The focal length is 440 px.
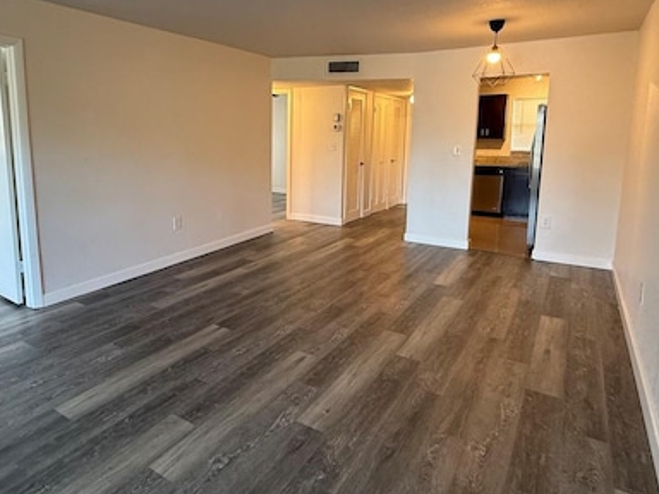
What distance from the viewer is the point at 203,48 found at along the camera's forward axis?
4545 mm

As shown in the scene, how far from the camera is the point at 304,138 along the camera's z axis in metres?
6.82

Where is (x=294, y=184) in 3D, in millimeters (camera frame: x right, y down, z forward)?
(-614, -1054, 7131)

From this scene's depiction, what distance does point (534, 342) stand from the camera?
328cm

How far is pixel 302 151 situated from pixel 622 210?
411cm

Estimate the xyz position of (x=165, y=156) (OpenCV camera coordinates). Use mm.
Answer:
(-1713, -942, 4327)

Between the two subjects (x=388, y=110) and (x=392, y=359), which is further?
(x=388, y=110)

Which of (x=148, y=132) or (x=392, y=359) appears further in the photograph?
(x=148, y=132)

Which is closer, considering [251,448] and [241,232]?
[251,448]

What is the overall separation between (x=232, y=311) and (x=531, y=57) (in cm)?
407

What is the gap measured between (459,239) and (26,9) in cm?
501

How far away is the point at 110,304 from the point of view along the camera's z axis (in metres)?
3.55

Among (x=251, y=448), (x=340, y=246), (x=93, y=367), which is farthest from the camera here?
(x=340, y=246)

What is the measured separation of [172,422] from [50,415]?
64 cm

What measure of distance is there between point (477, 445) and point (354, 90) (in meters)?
5.39

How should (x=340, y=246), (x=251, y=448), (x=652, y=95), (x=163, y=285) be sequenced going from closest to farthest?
(x=251, y=448)
(x=652, y=95)
(x=163, y=285)
(x=340, y=246)

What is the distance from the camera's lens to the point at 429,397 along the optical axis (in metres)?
2.59

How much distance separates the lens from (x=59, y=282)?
352 centimetres

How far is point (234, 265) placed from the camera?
4.76 metres

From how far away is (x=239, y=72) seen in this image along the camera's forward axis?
5178 mm

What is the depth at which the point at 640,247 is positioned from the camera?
3198 millimetres

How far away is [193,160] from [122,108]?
3.50ft

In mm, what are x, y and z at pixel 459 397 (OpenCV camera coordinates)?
(672, 787, 2610)
